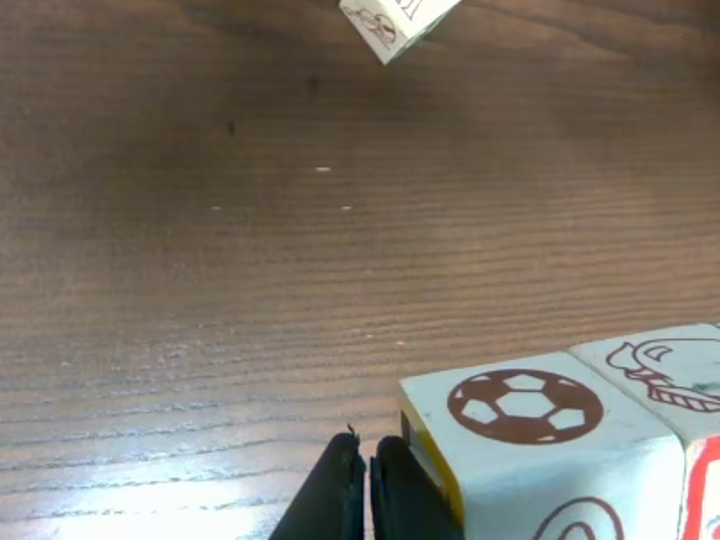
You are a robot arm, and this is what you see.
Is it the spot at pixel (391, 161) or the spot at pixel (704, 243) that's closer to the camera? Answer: The spot at pixel (391, 161).
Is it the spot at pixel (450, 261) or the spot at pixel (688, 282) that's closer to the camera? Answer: The spot at pixel (450, 261).
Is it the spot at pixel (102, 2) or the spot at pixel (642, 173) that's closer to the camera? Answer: The spot at pixel (102, 2).
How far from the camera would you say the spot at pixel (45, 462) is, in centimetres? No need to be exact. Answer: 20 centimeters.
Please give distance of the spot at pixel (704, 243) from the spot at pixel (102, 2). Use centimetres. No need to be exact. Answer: 29 centimeters.
